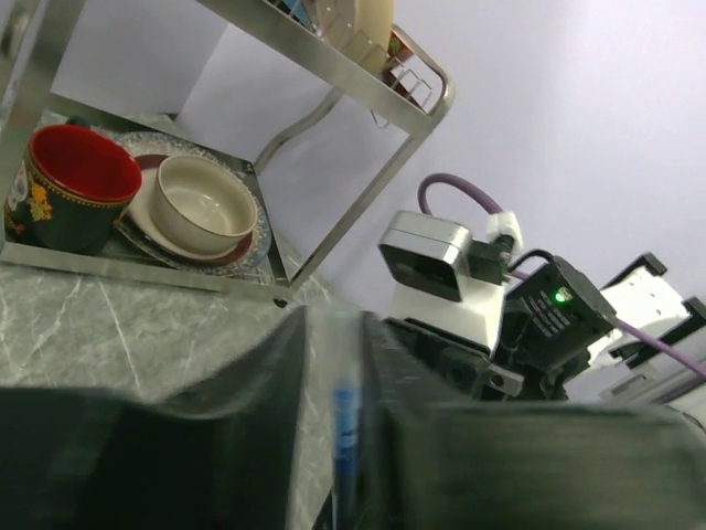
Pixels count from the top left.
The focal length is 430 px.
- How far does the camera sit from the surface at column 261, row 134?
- 34.0 in.
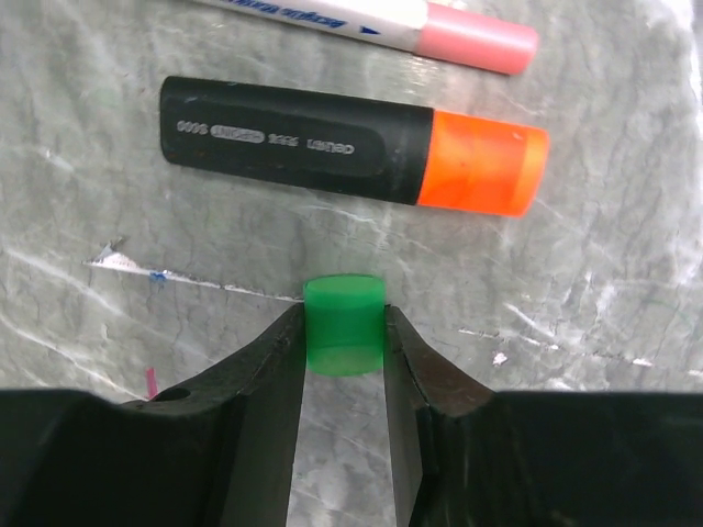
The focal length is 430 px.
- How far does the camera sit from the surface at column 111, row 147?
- 5.0 in.
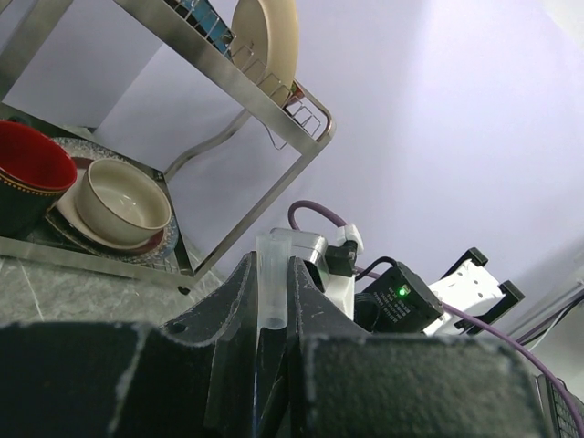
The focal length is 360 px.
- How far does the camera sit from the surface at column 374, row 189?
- 30.6 in.
